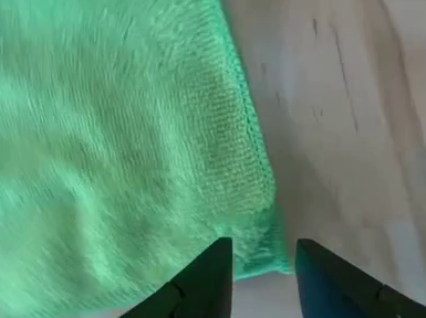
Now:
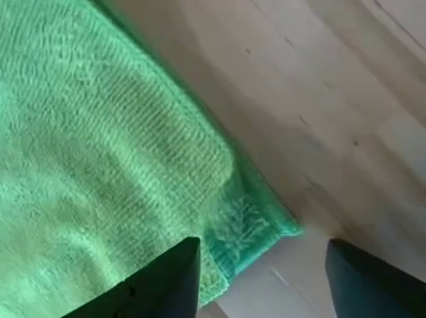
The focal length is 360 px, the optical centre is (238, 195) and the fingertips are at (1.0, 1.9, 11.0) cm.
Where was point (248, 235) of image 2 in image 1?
[248, 256]
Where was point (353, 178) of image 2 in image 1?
[351, 248]
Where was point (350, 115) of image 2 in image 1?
[371, 203]
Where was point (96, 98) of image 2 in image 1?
[169, 74]
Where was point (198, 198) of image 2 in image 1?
[222, 206]
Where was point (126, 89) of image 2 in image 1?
[203, 83]
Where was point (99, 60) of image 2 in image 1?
[192, 45]
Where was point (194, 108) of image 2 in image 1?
[258, 134]
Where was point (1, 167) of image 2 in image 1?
[23, 74]
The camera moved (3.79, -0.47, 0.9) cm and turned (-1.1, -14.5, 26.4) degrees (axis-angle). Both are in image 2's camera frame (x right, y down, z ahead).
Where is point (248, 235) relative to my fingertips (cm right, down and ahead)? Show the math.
Match in image 1: (248, 256)
Lens distortion: small
With the camera's turn undone = (248, 256) rotated by (1.1, 14.5, -26.4) degrees = (365, 219)
Disparity in x = 365 − 248 = 117 px
Pixels from centre = 365 − 238 = 127 px
Depth = (focal length × move right − pixels from centre × move ahead) ÷ disparity = (360 × 3.79 − 127 × 0.9) ÷ 117 = (1364.4 − 114.3) ÷ 117 = 1250.1 ÷ 117 = 10.7 cm
Right of the camera = (x − centre x) × depth ÷ focal length = (248 − 238) × 10.7 ÷ 360 = 0.3 cm
Down from the camera = (y − centre y) × depth ÷ focal length = (235 − 195) × 10.7 ÷ 360 = 1.2 cm
From the fingertips = (right, down, depth) − fingertips = (0.3, 1.2, 10.7) − (1.0, 1.9, 11.0) = (-0.7, -0.7, -0.3) cm
Would the fingertips close on that exact spot? yes
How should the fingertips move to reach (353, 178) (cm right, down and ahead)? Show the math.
Match in image 1: (351, 248)
Lens distortion: small
With the camera's turn undone = (351, 248) rotated by (1.1, 14.5, -26.4) degrees = (471, 162)
Disparity in x = 471 − 353 = 118 px
Pixels from centre = 471 − 238 = 233 px
Depth = (focal length × move right − pixels from centre × move ahead) ÷ disparity = (360 × 3.79 − 233 × 0.9) ÷ 118 = (1364.4 − 209.7) ÷ 118 = 1154.7 ÷ 118 = 9.8 cm
Right of the camera = (x − centre x) × depth ÷ focal length = (353 − 238) × 9.8 ÷ 360 = 3.1 cm
Down from the camera = (y − centre y) × depth ÷ focal length = (178 − 195) × 9.8 ÷ 360 = -0.5 cm
From the fingertips = (right, down, depth) − fingertips = (3.1, -0.5, 9.8) − (1.0, 1.9, 11.0) = (2.1, -2.4, -1.2) cm
Would the fingertips close on that exact spot? no
